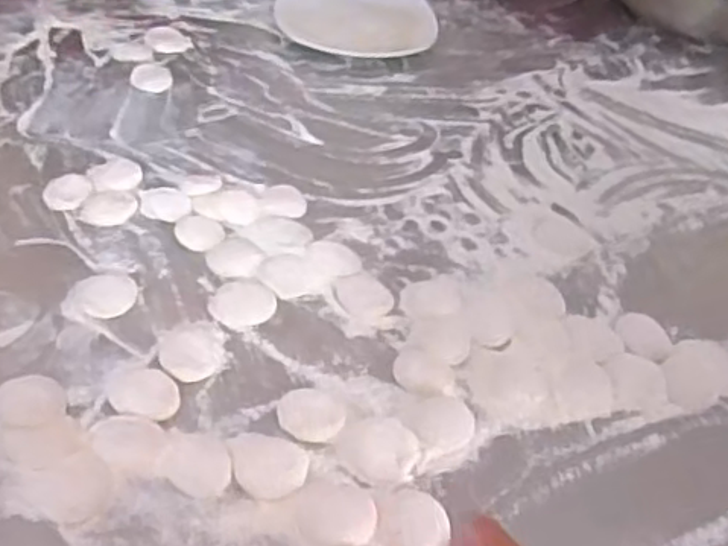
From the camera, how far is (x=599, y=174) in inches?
31.47

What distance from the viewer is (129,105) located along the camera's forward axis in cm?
78.1

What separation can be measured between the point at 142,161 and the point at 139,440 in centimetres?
28.8

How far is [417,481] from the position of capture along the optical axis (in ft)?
1.748

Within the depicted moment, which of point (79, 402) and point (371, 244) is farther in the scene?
point (371, 244)

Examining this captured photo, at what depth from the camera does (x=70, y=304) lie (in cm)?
59.2

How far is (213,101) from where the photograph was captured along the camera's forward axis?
2.641 ft

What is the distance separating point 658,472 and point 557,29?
61.0 cm

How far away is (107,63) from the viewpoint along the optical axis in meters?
0.832

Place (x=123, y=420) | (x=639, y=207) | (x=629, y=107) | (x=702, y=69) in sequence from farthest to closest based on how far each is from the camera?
(x=702, y=69) > (x=629, y=107) > (x=639, y=207) > (x=123, y=420)

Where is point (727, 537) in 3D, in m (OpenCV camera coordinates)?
(0.212, 0.154, 0.538)

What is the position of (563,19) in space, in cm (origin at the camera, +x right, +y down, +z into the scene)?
(23.5, -30.4, 104.0)

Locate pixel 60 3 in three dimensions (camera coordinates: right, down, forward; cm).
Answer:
(-33.2, -29.3, 90.8)

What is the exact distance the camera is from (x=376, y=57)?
90.6 centimetres

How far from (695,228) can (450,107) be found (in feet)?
0.827

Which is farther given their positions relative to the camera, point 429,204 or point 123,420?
point 429,204

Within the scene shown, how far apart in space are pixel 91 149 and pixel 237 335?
246 mm

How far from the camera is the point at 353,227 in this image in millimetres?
700

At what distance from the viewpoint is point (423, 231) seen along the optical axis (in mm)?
710

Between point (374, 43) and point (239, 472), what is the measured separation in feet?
1.815

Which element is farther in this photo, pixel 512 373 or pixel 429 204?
pixel 429 204

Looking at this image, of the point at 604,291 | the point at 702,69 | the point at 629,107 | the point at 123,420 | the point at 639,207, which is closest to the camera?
the point at 123,420

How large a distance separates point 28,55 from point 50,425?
0.461 m
